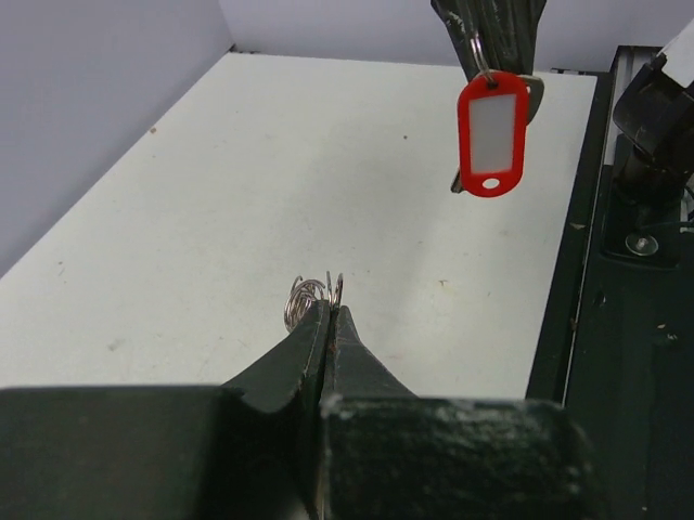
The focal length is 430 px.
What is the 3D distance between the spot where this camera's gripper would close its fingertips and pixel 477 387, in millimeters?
295

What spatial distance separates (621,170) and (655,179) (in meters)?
0.044

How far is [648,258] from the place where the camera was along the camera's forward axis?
436mm

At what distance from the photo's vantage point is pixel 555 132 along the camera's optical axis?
22.60 inches

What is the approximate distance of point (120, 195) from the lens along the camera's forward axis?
669 millimetres

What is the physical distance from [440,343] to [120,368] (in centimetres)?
35.6

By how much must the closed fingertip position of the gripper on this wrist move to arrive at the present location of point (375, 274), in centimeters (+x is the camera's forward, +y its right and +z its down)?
(34.2, 4.1, -0.6)

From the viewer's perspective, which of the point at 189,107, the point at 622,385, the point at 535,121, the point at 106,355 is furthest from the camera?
the point at 189,107

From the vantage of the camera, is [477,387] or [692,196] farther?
[692,196]

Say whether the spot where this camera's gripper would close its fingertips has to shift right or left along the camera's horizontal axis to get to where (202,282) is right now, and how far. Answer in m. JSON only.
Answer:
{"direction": "left", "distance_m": 0.173}

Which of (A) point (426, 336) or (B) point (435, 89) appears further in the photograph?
(B) point (435, 89)

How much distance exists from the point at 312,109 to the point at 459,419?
733 millimetres

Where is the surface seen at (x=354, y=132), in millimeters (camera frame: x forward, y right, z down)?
(652, 14, -202)

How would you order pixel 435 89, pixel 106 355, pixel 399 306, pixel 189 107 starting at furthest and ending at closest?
1. pixel 189 107
2. pixel 435 89
3. pixel 106 355
4. pixel 399 306

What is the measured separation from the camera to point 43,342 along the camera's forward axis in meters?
0.522

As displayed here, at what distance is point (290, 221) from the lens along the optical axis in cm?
56.7

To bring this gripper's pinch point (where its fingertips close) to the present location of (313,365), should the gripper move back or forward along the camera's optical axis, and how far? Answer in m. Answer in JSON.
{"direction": "back", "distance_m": 0.059}

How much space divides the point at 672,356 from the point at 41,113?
82.7 cm

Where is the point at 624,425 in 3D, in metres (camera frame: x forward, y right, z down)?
(0.354, 0.235, 0.135)

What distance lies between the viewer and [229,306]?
503 millimetres

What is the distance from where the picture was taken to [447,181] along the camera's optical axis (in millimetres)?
557

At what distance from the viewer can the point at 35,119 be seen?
60.5 centimetres

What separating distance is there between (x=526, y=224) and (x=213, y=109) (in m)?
0.576

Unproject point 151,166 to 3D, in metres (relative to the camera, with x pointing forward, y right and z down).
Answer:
(0.700, -0.320, -0.163)

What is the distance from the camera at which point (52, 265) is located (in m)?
0.602

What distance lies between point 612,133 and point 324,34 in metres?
0.548

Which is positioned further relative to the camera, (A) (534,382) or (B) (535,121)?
(B) (535,121)
